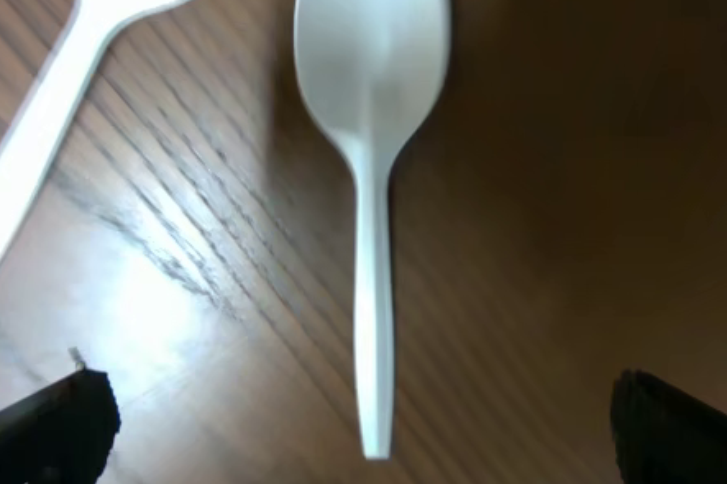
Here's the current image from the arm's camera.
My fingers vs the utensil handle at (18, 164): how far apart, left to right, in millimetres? Left 92 mm
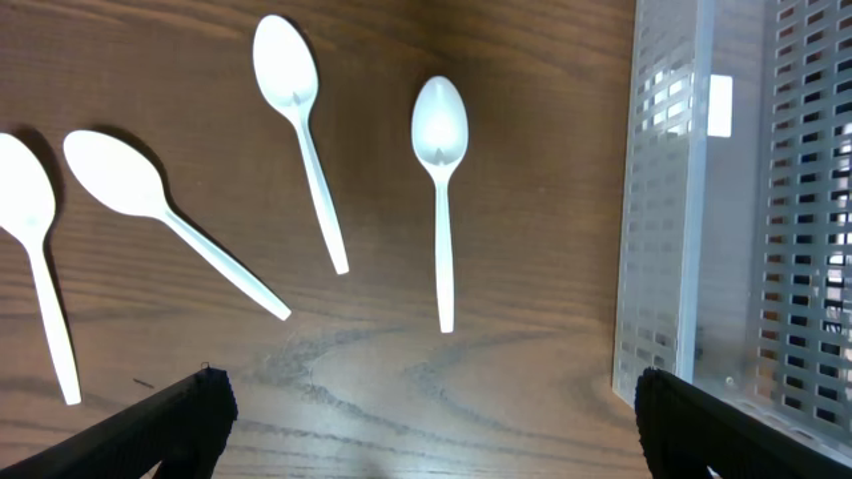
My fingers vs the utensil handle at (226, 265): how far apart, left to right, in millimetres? Left 131 mm
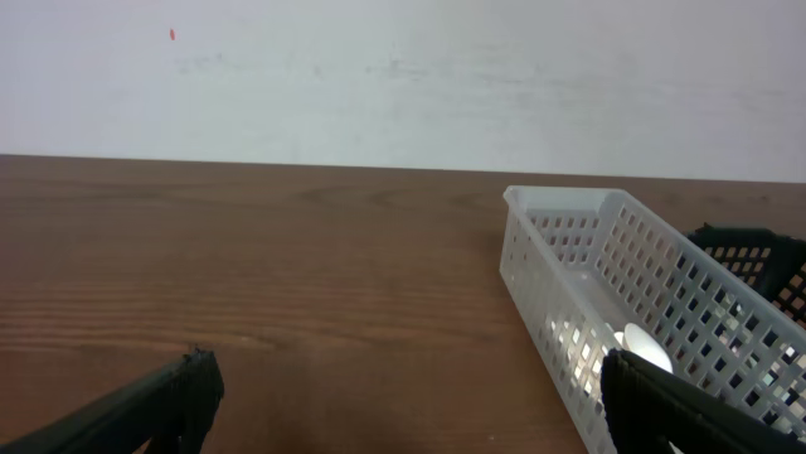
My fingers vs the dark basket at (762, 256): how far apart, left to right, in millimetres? Right 336 mm
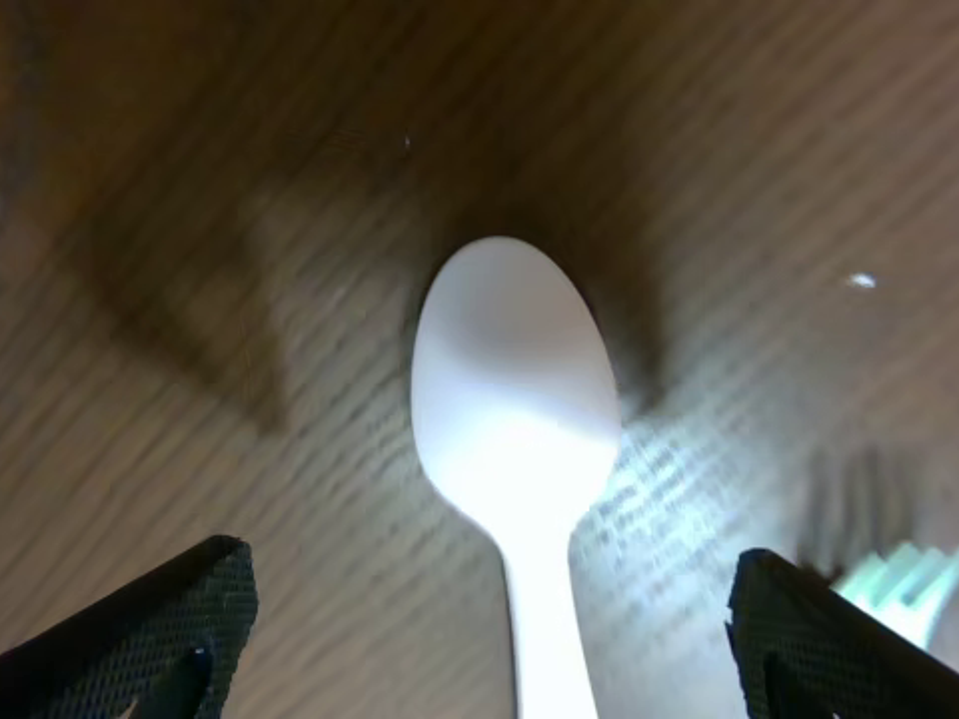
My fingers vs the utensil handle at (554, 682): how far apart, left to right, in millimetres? Right 14 mm
